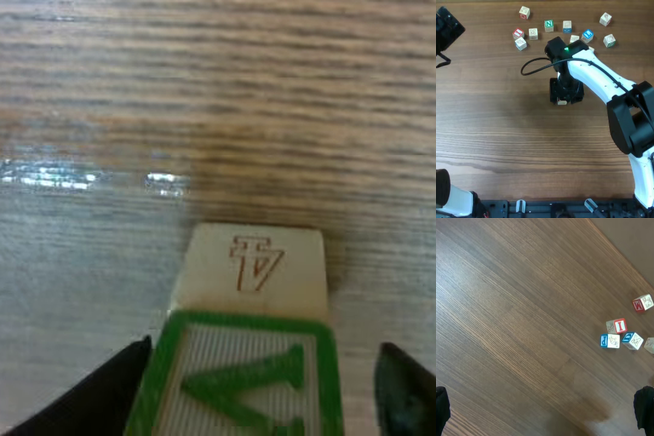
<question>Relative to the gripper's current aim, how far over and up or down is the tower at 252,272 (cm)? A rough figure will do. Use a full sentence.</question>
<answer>In the plane normal to the approach direction, the tool must move to align with the tower at 252,272 by 0 cm left and 3 cm up.</answer>
